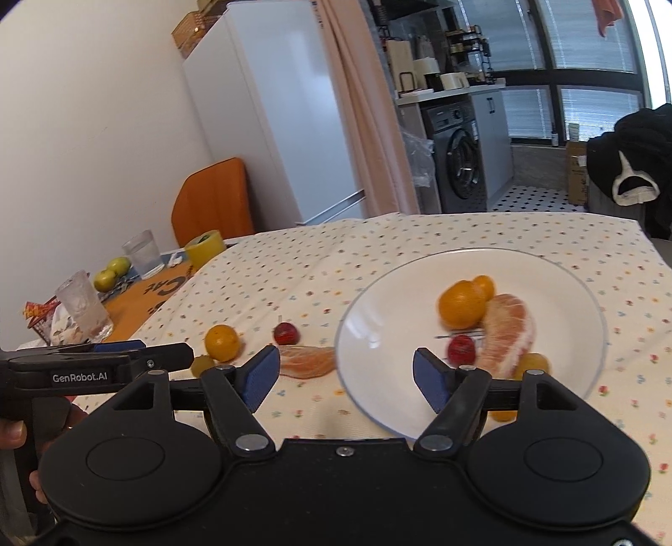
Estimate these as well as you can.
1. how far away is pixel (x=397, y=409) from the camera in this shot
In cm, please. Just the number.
19.6
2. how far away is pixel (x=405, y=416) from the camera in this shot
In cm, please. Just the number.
18.5
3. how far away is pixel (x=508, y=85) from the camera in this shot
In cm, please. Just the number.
200.2
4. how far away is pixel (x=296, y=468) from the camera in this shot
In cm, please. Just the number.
5.0
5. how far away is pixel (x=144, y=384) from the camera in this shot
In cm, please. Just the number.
7.4
